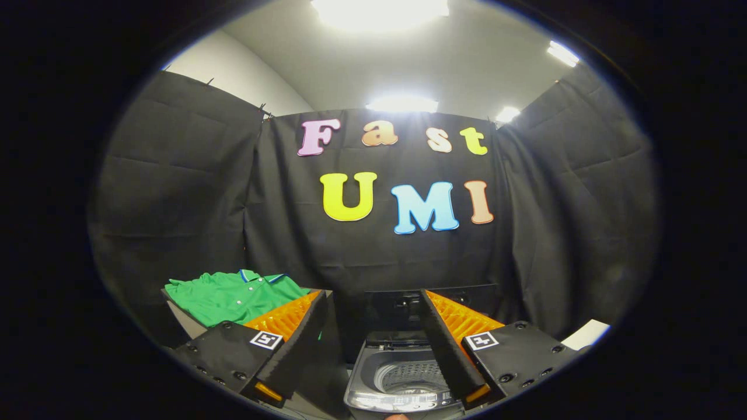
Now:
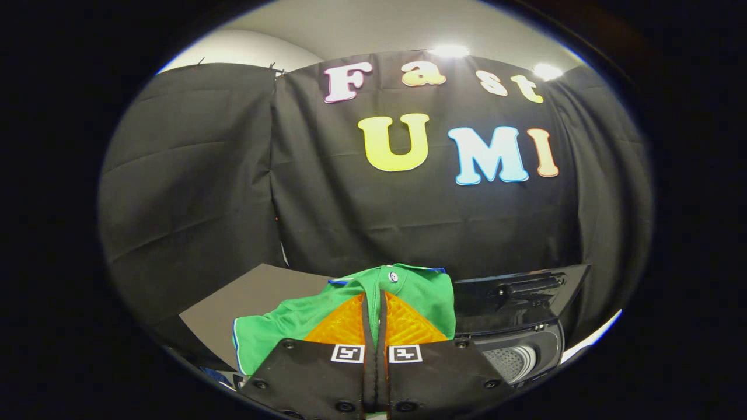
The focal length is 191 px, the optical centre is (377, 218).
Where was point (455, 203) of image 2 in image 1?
[393, 248]
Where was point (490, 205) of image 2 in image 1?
[424, 249]
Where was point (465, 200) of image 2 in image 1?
[402, 246]
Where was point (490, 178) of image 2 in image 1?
[424, 228]
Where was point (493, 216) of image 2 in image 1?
[427, 259]
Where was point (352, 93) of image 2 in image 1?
[320, 149]
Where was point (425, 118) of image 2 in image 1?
[374, 176]
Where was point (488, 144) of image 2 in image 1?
[423, 199]
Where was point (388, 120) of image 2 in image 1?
[344, 177]
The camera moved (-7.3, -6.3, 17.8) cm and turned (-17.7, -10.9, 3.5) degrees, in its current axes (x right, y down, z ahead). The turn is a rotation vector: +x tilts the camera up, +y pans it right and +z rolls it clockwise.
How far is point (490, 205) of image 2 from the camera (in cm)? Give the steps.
Same point in image 1: (424, 249)
Lens distortion: too large to triangulate
Depth by eye ≈ 75.7 cm
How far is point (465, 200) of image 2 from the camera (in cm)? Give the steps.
Same point in image 1: (402, 246)
Lens distortion: too large to triangulate
Depth by eye ≈ 78.5 cm
